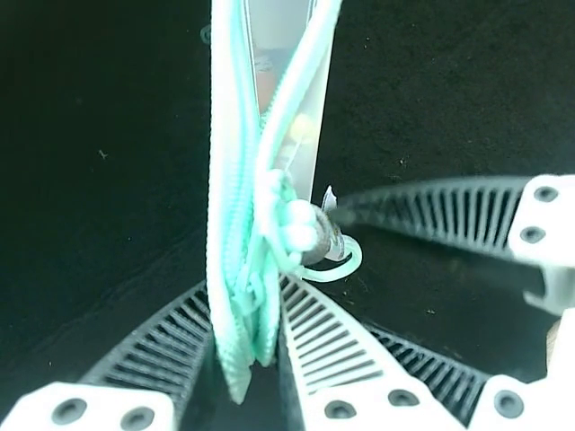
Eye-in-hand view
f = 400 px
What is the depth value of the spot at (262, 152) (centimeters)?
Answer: Depth: 10.0 cm.
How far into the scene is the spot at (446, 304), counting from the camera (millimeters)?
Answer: Estimated at 281 mm.
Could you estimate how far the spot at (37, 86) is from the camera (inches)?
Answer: That's 14.1 in.
